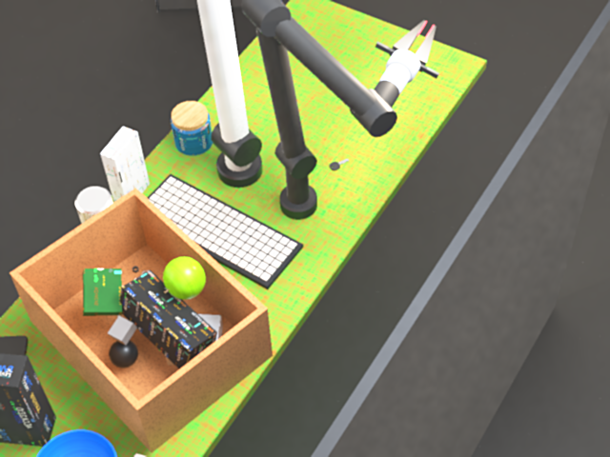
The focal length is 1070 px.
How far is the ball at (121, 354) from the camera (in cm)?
206.4
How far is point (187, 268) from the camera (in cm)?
198.9
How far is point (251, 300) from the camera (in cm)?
197.0
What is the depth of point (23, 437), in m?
1.97
